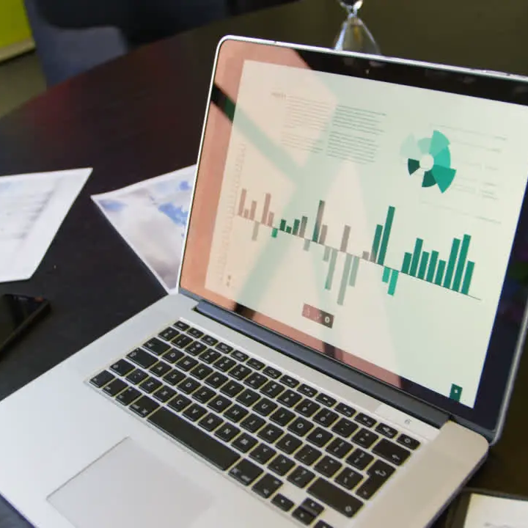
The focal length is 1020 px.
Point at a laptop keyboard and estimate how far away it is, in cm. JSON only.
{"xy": [257, 422], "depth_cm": 75.7}
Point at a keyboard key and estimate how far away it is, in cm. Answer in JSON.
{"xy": [193, 438], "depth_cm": 75.1}
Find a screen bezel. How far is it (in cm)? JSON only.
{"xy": [419, 77], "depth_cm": 74.9}
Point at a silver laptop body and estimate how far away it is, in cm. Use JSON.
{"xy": [200, 432], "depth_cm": 75.7}
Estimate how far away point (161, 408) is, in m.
0.784
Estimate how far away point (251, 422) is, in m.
0.758
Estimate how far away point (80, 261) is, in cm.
101.7
